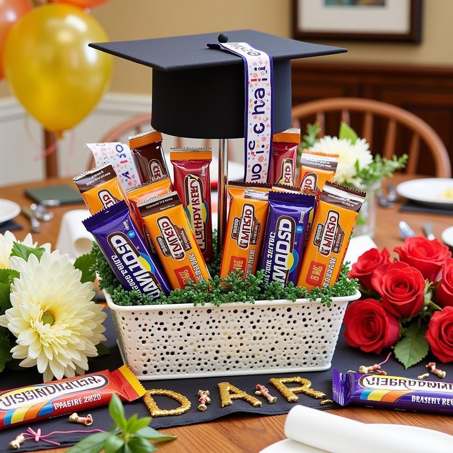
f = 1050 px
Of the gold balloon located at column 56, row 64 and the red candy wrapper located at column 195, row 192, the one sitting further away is the gold balloon.
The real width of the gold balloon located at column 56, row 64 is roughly 0.8 feet.
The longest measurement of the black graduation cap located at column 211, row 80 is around 1.0 feet.
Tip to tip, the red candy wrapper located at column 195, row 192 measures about 0.5 feet.
